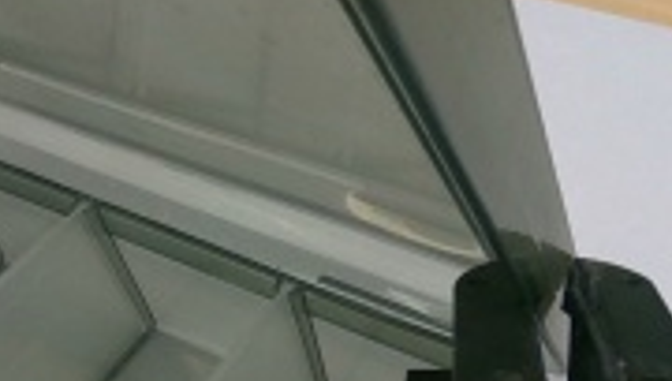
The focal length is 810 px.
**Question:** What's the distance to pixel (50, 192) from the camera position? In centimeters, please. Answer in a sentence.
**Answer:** Pixel (50, 192) has a depth from the camera of 17.6 cm.

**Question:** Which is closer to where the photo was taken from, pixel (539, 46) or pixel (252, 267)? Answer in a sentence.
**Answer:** Looking at pixel (539, 46) and pixel (252, 267), the camera sits closer to pixel (252, 267).

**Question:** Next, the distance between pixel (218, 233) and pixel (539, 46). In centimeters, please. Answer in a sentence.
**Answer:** In the real scene, pixel (218, 233) and pixel (539, 46) are separated by 14.6 cm, point to point.

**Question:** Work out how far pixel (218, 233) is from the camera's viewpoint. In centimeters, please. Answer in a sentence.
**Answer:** The depth of pixel (218, 233) is 15.3 cm.

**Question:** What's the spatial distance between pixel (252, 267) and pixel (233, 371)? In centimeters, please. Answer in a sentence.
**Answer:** The Euclidean distance from pixel (252, 267) to pixel (233, 371) measures 2.0 cm.

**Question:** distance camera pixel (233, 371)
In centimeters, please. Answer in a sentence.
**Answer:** The picture puts pixel (233, 371) at a depth of 14.1 cm.

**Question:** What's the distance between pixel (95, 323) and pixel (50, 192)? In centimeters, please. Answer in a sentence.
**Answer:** Taking depth into account, pixel (95, 323) and pixel (50, 192) are 2.9 cm apart.

